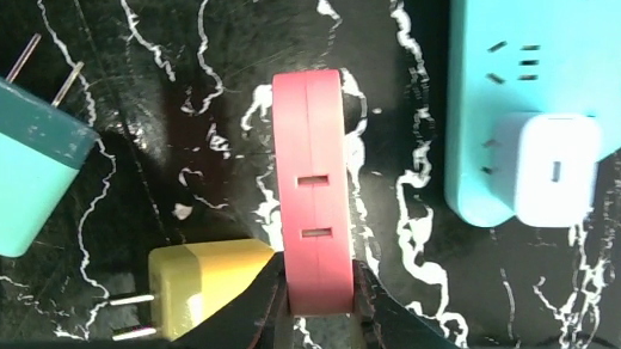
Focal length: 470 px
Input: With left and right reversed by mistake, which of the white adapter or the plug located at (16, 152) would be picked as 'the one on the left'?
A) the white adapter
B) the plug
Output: A) the white adapter
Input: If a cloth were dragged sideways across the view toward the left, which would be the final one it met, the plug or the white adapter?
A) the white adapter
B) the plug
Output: B) the plug
